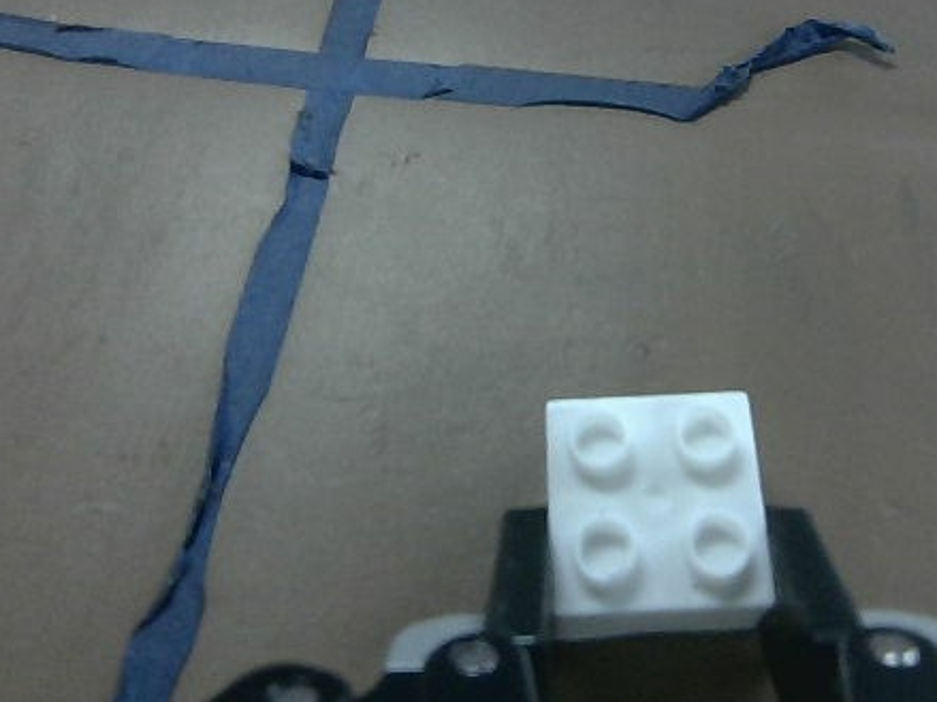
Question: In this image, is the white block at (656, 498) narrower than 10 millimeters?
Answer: Nope

